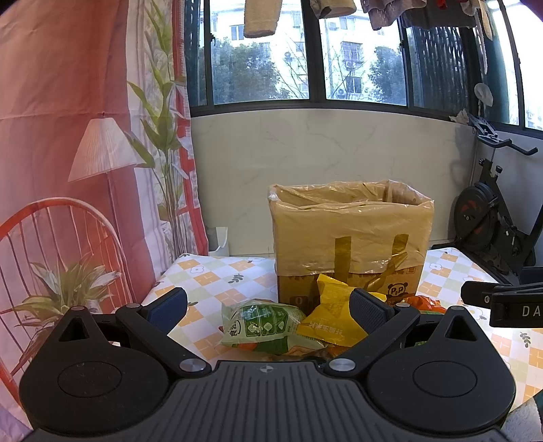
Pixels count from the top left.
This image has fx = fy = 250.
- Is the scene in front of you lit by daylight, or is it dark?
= It is lit by daylight coming through the large windows.
- Now determine: the point at (241, 109) or the box @ (350, 238), which is farther from the camera?
= point at (241, 109)
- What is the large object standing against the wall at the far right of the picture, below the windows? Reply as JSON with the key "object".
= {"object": "exercise bike"}
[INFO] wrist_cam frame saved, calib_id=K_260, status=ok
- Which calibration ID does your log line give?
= The log line gives the calibration ID K_260.
- Is the point at (468, 229) farther from the camera than the point at (275, 325), or is it the other way around?
= point at (468, 229)
- Report the depth value at the point at (301, 164). In cm, please. Round it. Digits only.
= 159
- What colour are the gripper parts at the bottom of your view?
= They are black.
